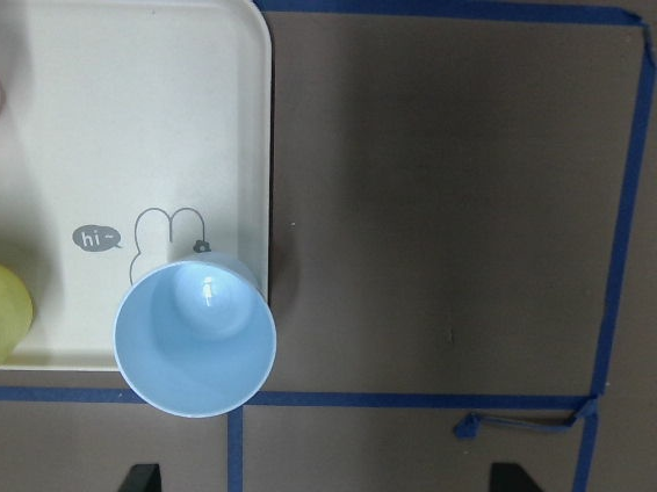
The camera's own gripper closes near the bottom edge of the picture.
**how far to the IKEA cup at pixel (194,322) from the fingertips
Give it in inches.**
It's 7.5 inches.

